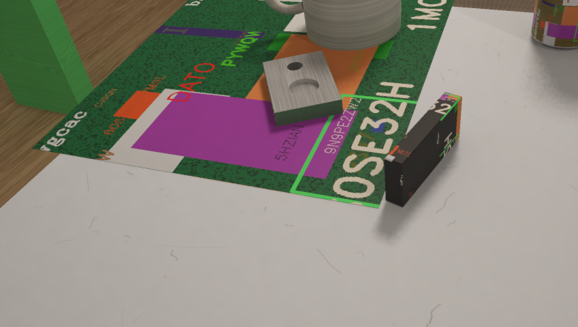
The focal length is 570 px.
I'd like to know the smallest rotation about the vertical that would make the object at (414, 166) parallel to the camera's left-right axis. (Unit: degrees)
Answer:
52°
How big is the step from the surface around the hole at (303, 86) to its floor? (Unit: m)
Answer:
0.004 metres
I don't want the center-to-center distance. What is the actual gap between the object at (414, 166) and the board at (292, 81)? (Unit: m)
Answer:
0.081 metres
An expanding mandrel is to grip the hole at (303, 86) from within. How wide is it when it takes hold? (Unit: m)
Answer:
0.026 metres
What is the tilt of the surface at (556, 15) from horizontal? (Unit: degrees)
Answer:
90°
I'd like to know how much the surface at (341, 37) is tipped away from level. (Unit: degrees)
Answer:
89°
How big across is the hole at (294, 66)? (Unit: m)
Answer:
0.014 metres
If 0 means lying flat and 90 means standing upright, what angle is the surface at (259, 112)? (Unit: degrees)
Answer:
0°
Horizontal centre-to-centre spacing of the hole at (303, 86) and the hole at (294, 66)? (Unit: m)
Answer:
0.035 metres
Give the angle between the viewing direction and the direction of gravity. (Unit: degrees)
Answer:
50°
